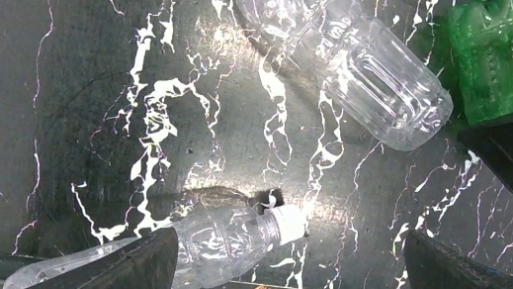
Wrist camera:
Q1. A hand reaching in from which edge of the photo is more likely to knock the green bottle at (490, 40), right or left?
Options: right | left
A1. right

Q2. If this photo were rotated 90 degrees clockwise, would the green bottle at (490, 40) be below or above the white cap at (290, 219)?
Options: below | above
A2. below

